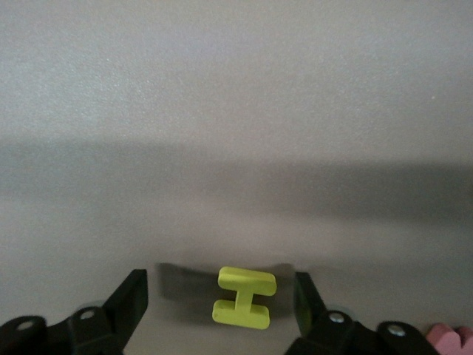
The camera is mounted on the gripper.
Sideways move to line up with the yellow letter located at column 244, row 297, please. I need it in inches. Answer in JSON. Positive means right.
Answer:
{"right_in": 0.5}
